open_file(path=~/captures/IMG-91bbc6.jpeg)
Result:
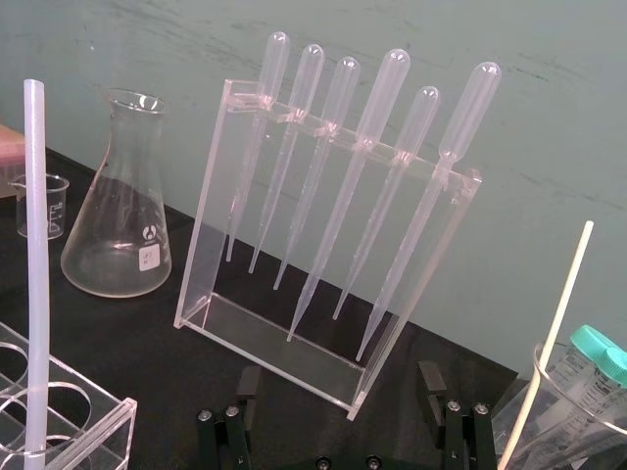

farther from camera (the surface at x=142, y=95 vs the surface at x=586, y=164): The surface at x=586, y=164.
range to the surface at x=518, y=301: 24.5 inches.
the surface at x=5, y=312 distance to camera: 10.6 inches.
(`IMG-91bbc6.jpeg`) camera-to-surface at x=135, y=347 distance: 10.9 inches.
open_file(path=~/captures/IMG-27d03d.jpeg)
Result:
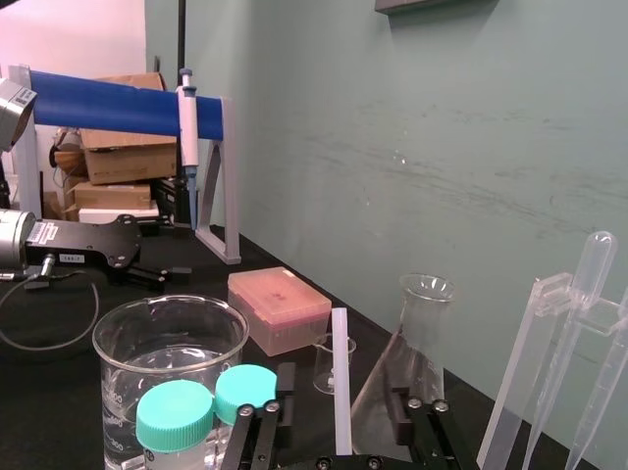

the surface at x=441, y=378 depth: 11.8 inches.
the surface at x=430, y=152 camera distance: 29.5 inches.
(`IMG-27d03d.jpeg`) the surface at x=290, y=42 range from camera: 43.0 inches.
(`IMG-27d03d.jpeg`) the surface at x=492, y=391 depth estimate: 27.1 inches.
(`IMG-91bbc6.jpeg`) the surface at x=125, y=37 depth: 27.9 inches.
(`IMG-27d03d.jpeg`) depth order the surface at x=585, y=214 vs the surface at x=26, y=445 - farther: The surface at x=585, y=214.
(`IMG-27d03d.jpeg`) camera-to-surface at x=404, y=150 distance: 31.6 inches.
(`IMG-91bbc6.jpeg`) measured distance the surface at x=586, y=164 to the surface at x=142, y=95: 21.9 inches.
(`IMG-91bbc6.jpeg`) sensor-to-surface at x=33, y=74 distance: 32.0 inches.
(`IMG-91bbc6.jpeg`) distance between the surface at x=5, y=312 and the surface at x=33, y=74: 30.6 inches.
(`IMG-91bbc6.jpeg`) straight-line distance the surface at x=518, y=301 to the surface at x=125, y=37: 32.9 inches.
